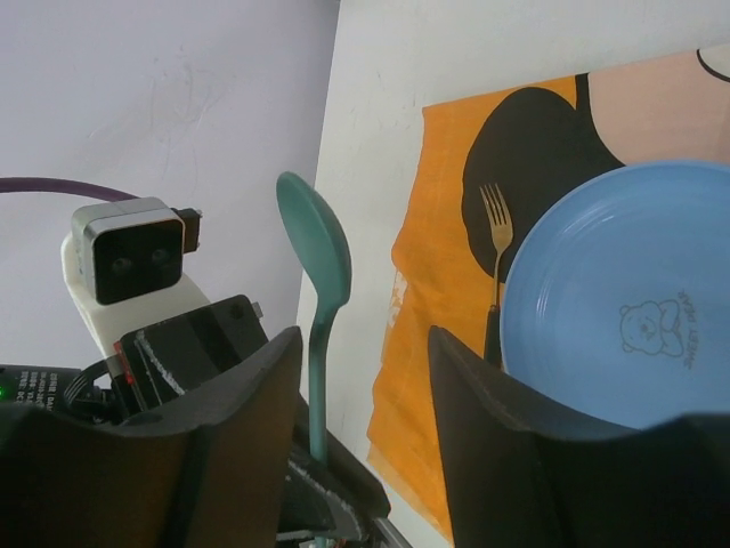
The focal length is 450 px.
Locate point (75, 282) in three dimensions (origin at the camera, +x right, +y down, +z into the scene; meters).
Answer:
(-0.134, 0.001, 0.203)

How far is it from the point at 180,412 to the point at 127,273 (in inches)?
5.96

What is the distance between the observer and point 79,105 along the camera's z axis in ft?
2.037

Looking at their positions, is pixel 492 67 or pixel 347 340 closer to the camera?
pixel 492 67

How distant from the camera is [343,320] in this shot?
62.4 centimetres

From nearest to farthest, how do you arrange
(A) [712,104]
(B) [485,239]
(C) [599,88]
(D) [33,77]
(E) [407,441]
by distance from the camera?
1. (A) [712,104]
2. (C) [599,88]
3. (B) [485,239]
4. (E) [407,441]
5. (D) [33,77]

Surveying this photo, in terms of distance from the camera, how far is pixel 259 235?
78.8 cm

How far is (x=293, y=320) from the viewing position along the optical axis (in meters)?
0.854

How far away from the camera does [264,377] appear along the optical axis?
9.7 centimetres

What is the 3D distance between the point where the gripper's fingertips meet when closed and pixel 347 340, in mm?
468

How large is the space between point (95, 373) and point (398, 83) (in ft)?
1.522

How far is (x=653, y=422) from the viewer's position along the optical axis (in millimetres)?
265

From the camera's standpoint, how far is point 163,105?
673mm

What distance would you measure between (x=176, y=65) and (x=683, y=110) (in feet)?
2.185

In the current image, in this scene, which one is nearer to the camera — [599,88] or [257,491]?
[257,491]

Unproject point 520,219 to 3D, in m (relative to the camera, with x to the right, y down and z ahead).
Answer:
(0.127, -0.050, 0.366)

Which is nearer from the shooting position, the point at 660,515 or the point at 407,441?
the point at 660,515

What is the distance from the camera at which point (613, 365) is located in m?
0.288

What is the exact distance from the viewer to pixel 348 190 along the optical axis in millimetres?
643

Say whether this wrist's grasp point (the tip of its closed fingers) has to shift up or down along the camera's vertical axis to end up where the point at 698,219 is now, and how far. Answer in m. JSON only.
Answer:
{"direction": "up", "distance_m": 0.052}

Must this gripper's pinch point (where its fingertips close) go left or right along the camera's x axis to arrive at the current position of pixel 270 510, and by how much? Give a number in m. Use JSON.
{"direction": "left", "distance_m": 0.021}

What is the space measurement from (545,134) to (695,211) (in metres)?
0.135

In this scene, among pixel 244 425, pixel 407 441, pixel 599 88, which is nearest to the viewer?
pixel 244 425

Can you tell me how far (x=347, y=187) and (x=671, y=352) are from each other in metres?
0.473

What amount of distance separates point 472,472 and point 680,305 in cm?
23.8

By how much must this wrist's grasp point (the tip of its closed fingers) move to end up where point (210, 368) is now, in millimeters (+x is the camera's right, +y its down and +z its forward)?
(-67, 21, 45)

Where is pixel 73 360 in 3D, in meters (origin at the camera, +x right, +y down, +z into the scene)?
(-0.451, 0.124, 0.679)
